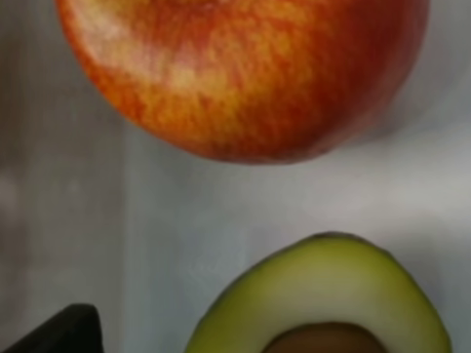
Prompt: If I nudge the avocado away from the red-yellow apple, which way does it travel in the photo, left or right?
1) left
2) right
Response: 2)

Prompt: Which way should the camera turn, right or left, for the avocado to still be visible after whatever is at the centre of the current view has left the frame?
1) left
2) right
Response: 2)

